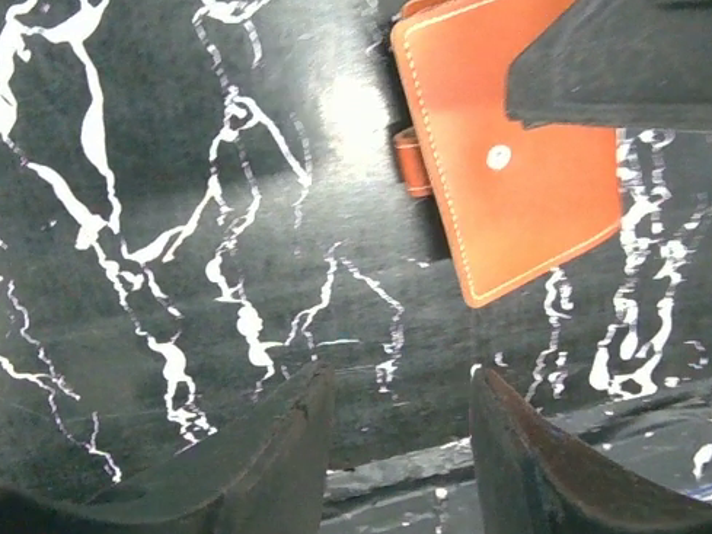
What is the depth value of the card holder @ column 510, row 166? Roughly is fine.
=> Looks like 223 millimeters.
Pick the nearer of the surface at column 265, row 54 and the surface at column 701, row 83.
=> Closer: the surface at column 701, row 83
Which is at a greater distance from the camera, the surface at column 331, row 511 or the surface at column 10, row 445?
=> The surface at column 331, row 511 is deeper.
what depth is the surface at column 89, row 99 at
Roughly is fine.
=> It's roughly 206 millimeters from the lens.
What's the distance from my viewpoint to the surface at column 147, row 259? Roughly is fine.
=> About 233 millimeters from the camera.
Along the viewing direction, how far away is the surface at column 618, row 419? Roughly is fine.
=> Estimated at 325 millimeters.
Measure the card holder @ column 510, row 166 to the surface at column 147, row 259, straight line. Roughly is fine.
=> Looks like 134 millimeters.
